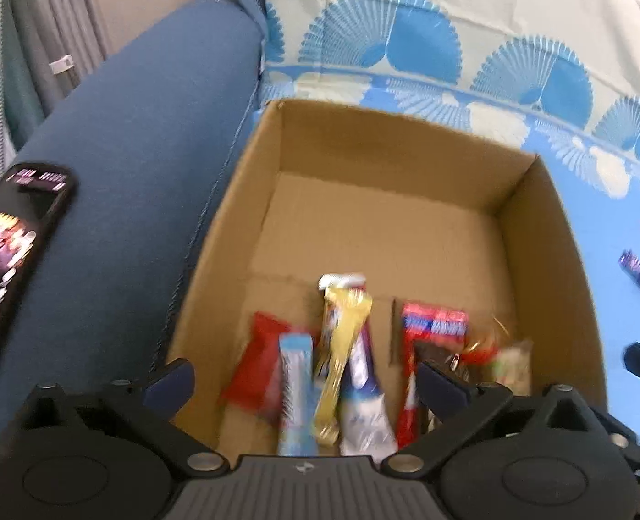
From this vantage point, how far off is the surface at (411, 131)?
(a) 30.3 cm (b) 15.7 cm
a
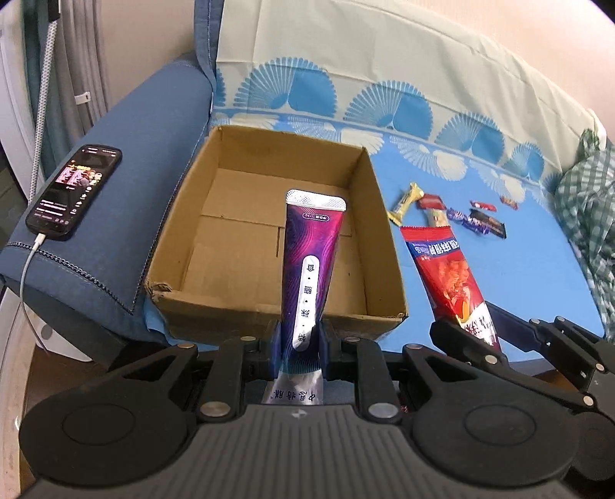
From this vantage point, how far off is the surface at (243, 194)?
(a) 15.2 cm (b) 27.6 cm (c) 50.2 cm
c
